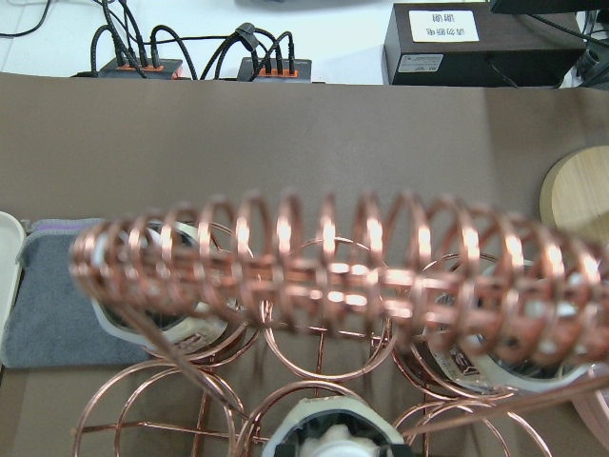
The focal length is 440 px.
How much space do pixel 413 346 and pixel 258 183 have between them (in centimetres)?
21.4

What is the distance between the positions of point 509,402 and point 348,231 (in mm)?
205

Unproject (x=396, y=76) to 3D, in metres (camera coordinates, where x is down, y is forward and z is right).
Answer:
(-0.191, 0.558, 0.115)

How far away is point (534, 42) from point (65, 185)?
547mm

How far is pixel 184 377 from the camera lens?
357 mm

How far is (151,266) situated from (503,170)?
42.1cm

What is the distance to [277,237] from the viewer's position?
0.086 meters

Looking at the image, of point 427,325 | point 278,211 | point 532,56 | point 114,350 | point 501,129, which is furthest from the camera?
point 532,56

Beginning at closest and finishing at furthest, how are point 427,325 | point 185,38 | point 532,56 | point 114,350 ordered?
point 427,325 → point 114,350 → point 532,56 → point 185,38

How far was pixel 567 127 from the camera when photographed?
444 mm

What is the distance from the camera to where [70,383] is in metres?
0.353

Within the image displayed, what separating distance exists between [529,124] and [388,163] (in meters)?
0.153

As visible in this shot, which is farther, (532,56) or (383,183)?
(532,56)

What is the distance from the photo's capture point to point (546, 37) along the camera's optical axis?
532mm

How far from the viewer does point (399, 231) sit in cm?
40.2

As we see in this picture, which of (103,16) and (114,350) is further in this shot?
(103,16)

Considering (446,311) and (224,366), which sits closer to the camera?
(446,311)

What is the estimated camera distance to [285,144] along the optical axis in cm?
43.4

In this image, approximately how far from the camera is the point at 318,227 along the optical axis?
0.403 metres

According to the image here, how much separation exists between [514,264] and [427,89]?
427 millimetres

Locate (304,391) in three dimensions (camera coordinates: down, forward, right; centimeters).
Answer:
(13.2, 35.4, -0.1)

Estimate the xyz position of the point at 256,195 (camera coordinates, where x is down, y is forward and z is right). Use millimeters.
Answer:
(-29, 411, -46)

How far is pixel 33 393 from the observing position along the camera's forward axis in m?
0.350
